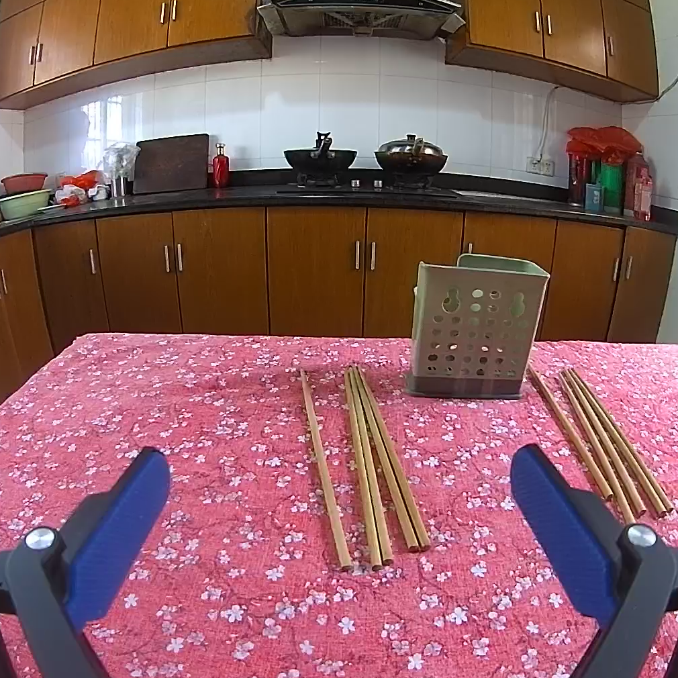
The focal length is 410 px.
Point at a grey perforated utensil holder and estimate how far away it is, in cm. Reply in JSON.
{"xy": [476, 315], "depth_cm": 38.4}
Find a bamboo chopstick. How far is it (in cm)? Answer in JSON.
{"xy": [309, 403], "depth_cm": 39.8}
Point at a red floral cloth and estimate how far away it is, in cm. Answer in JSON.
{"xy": [256, 657], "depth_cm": 16.3}
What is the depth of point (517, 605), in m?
0.192
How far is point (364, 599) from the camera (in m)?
0.204
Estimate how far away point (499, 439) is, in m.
0.348
